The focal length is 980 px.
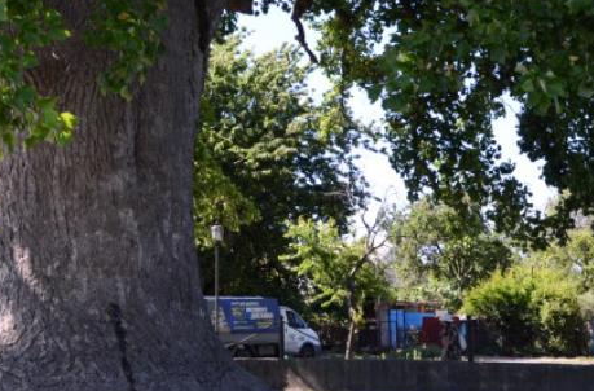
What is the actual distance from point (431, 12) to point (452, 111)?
12.7 feet

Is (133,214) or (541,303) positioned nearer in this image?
(133,214)

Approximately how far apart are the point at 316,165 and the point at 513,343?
32.1 ft

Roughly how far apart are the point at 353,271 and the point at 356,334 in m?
15.6

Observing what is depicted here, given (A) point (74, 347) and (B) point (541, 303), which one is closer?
(A) point (74, 347)

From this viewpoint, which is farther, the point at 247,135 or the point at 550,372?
the point at 247,135

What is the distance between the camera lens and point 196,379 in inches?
369

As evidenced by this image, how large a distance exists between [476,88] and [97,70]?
5.09m

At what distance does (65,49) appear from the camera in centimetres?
931

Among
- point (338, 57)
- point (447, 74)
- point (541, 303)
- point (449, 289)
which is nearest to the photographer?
point (447, 74)

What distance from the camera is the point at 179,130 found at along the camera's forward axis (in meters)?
10.1

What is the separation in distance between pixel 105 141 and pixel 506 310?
29.4 meters

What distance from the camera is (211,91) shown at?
125 feet

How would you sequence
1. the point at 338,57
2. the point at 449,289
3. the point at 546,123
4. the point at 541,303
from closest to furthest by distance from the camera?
the point at 546,123 → the point at 338,57 → the point at 541,303 → the point at 449,289

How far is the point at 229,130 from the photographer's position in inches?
1477

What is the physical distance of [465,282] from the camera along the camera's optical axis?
49340 mm

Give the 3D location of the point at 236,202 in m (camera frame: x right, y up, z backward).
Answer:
(-1.30, -0.14, -20.93)

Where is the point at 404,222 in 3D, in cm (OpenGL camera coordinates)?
(353, -85, -3330)

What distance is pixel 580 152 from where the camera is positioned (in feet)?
47.3

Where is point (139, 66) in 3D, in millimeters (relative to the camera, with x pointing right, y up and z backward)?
(-1333, 1085, -8182)

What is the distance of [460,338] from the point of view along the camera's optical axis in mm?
25567

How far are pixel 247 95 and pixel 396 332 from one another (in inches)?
442

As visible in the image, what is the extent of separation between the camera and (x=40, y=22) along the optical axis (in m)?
8.25
